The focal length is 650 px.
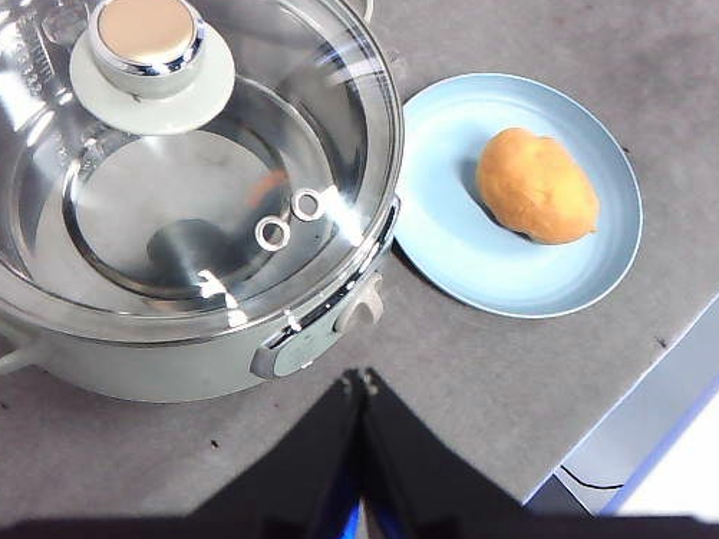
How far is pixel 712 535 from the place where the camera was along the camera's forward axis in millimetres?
55

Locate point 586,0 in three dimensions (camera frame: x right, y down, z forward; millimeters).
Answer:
(204, -242, 585)

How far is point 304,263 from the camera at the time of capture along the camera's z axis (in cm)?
31.8

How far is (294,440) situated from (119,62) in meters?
0.216

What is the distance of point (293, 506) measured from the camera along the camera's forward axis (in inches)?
3.17

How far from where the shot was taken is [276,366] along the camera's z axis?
33.7 cm

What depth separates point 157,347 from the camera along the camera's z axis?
0.923 ft

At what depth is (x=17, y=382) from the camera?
1.291ft

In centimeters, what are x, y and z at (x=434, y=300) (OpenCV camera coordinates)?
(5.2, 2.1, 45.3)

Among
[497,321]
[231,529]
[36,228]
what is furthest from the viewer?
[497,321]

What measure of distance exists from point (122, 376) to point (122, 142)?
15.3cm

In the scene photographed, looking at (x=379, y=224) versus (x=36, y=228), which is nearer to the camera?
(x=379, y=224)

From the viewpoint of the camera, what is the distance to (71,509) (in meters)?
0.373

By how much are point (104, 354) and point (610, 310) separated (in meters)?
0.345

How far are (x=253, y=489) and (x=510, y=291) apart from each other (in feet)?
1.287

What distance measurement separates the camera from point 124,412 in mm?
396

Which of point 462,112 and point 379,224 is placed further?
point 462,112

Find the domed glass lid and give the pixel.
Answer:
(236, 86)
